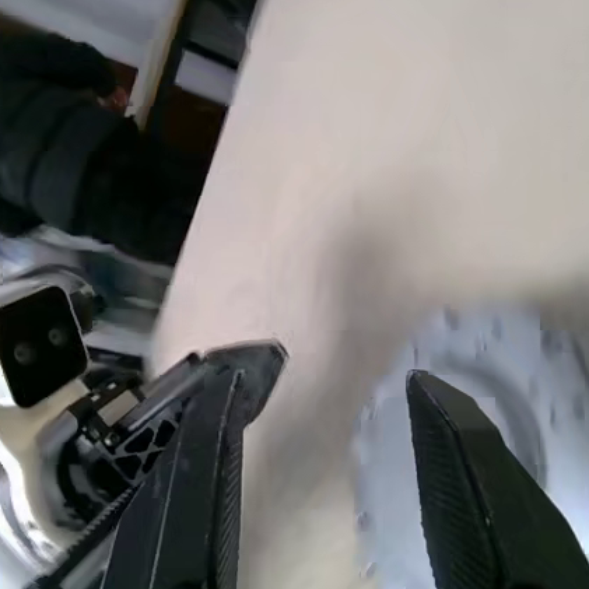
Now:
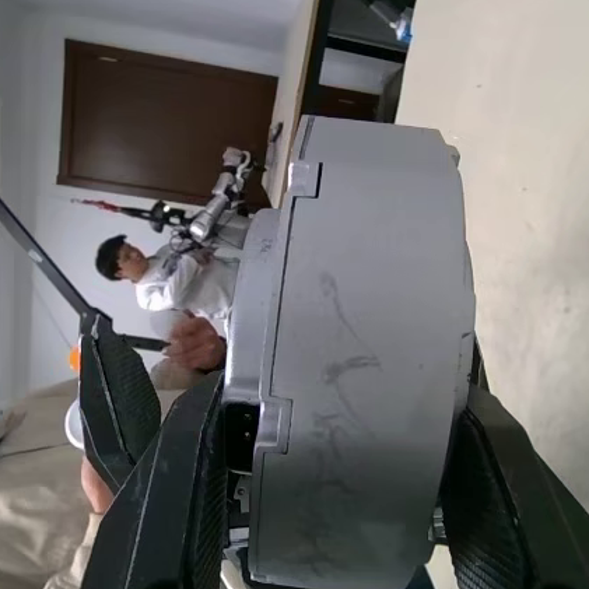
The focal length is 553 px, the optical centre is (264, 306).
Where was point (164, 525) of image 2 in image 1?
on the gripper
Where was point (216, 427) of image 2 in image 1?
on the gripper
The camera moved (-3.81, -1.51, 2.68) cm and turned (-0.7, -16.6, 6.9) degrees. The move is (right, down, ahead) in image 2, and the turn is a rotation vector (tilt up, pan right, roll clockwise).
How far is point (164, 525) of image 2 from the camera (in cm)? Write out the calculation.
Match in image 1: it moves with the camera, so can't triangulate
Estimated depth ≈ 6.3 cm
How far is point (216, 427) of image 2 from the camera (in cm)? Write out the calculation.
Match in image 1: it moves with the camera, so can't triangulate
Estimated depth ≈ 7.7 cm
